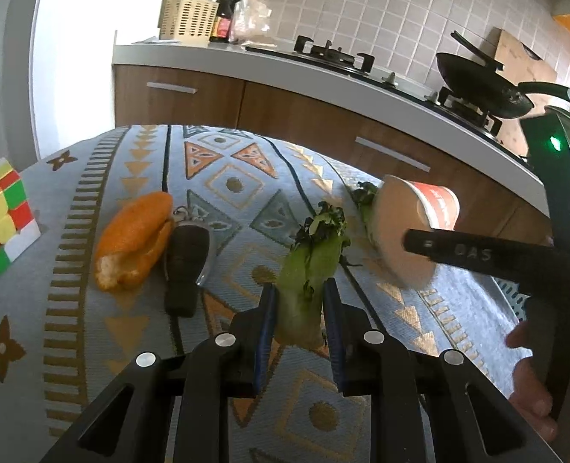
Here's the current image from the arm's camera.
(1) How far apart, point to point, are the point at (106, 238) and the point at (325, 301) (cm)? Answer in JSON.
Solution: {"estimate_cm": 12.2}
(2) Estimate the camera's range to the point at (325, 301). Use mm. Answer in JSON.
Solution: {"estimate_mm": 106}
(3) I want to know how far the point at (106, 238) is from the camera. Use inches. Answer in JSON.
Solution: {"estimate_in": 4.9}
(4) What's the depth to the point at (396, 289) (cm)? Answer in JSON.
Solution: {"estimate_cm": 19.6}
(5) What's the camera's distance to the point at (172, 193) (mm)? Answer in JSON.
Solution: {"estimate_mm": 213}
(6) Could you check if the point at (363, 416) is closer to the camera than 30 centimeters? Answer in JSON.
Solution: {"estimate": true}
